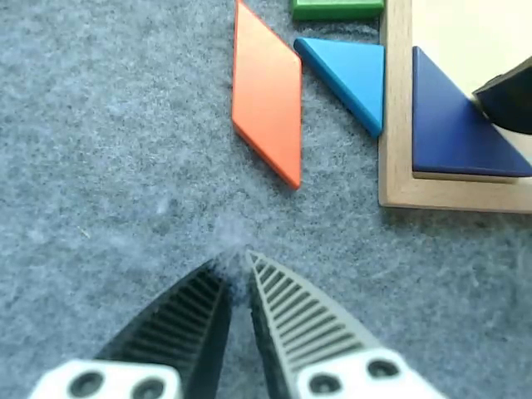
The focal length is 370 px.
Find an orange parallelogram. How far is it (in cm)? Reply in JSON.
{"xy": [266, 92], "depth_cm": 13.6}
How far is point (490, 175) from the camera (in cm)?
13.6
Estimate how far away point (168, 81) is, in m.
0.14
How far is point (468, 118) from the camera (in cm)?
13.8
